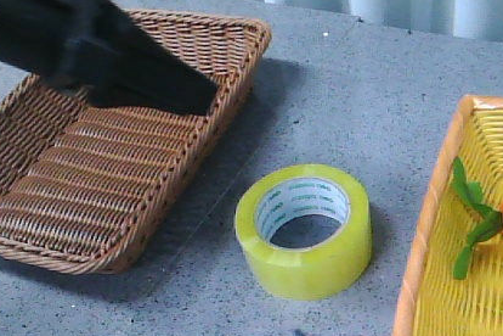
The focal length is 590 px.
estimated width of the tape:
0.108 m
